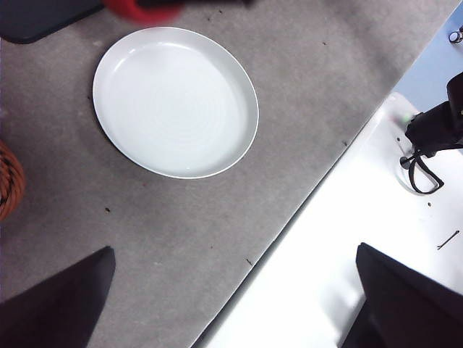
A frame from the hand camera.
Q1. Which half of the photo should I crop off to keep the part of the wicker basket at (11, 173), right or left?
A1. right

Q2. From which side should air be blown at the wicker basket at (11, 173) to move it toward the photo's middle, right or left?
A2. left

